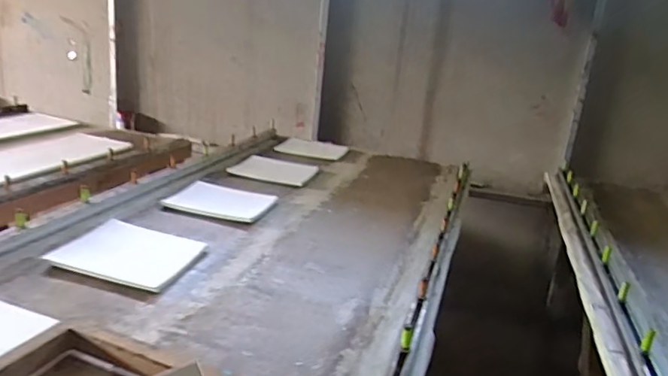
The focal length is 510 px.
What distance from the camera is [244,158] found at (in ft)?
6.08

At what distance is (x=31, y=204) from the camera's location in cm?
155.2

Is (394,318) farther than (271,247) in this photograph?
No

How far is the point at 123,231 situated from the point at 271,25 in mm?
1595

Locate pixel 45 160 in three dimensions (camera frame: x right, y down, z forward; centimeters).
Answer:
(-93.1, -8.9, 164.2)

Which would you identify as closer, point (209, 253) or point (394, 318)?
point (394, 318)

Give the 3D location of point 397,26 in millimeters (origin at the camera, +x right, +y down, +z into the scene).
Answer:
(279, -709, 2236)

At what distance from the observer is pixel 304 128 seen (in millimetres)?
2569

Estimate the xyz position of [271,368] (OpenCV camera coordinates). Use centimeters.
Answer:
(-10.0, 28.7, 81.2)

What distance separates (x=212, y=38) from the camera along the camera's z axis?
2659 millimetres

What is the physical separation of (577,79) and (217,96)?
1739 millimetres

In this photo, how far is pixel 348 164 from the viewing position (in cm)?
196.6

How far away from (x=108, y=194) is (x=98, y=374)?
0.66 meters

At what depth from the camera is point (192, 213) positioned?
1367 mm

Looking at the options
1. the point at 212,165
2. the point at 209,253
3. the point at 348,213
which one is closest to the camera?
the point at 209,253

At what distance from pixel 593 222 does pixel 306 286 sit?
84.0 centimetres

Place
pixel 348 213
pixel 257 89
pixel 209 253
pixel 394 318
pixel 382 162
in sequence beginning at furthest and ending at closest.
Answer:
pixel 257 89 → pixel 382 162 → pixel 348 213 → pixel 209 253 → pixel 394 318

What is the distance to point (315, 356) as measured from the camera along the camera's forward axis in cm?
85.0

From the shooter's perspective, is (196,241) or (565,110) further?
(565,110)

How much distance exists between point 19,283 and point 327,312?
1.913 ft

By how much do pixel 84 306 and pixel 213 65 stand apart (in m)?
2.00

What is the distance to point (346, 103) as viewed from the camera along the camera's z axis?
8.239 feet

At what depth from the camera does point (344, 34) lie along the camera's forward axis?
2.38 meters
